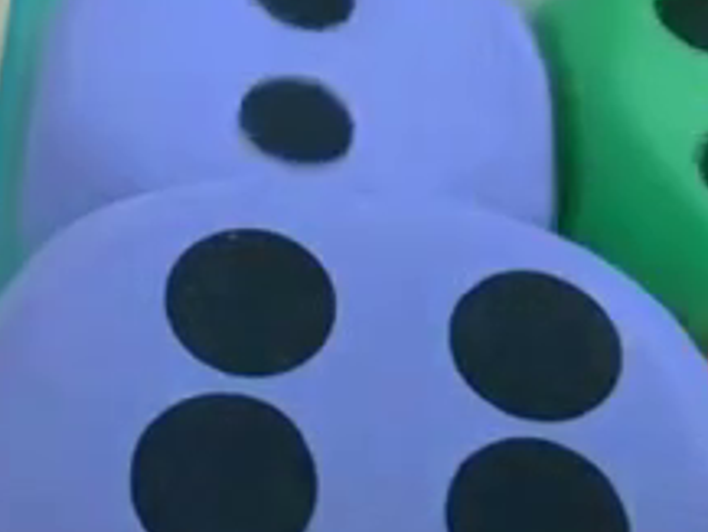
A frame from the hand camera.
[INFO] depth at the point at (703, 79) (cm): 17.6
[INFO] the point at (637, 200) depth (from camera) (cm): 16.3
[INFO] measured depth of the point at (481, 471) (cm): 9.1
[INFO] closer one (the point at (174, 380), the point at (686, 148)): point at (174, 380)
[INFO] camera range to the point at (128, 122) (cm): 14.7
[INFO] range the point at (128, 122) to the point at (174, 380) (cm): 6.7
